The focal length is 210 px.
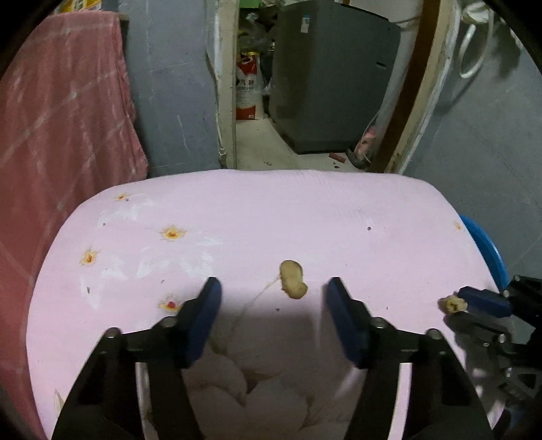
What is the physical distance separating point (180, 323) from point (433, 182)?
39.01 inches

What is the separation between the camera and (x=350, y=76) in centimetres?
72.8

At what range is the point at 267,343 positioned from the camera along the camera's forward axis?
100 millimetres

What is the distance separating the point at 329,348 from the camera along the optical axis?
9.9 cm

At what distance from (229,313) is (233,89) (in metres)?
0.532

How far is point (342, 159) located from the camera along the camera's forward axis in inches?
43.26

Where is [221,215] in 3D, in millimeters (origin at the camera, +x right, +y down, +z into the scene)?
(-37, -9, 146)

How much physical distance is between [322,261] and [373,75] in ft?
3.576

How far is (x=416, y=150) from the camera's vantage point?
2.253ft

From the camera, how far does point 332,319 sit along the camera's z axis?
0.109m

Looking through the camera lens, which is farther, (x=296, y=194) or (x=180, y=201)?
(x=296, y=194)

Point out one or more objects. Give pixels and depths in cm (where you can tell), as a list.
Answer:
- pink-covered table (305,210): 15.9 cm
- pink checked towel (61,118)

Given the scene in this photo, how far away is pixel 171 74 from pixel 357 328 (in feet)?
1.812

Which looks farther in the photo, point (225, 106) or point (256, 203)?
point (225, 106)

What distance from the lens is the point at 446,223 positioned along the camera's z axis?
16.1cm

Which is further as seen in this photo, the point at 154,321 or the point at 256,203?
the point at 256,203

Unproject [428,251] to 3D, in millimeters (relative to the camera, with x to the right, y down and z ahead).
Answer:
(131, 20, 138)

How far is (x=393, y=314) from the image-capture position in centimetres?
10.9
